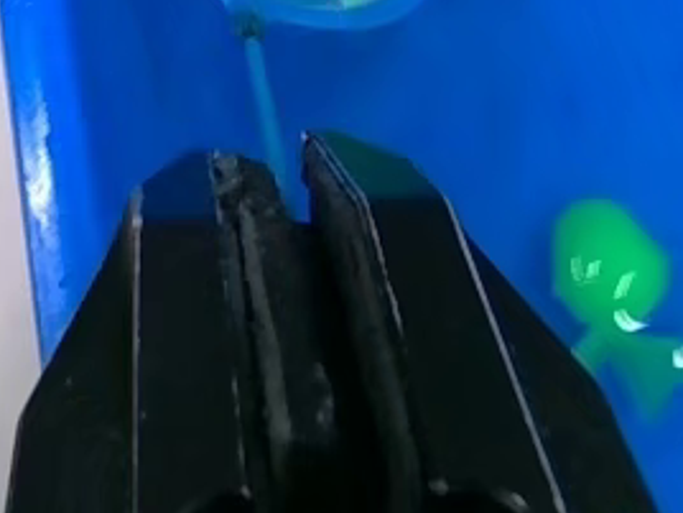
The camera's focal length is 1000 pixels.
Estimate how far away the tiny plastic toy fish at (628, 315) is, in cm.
16.2
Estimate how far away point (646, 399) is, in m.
0.163
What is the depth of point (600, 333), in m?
0.164
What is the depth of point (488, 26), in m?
0.198
